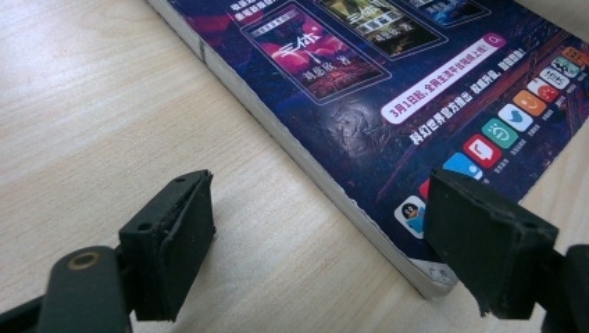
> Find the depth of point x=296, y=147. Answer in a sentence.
Looking through the camera, point x=296, y=147 is about 11.4 cm away.
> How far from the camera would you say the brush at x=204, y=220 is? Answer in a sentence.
This photo doesn't show any brush.
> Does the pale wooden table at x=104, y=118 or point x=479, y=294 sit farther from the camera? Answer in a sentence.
Of the pale wooden table at x=104, y=118 and point x=479, y=294, the one with the larger depth is the pale wooden table at x=104, y=118.
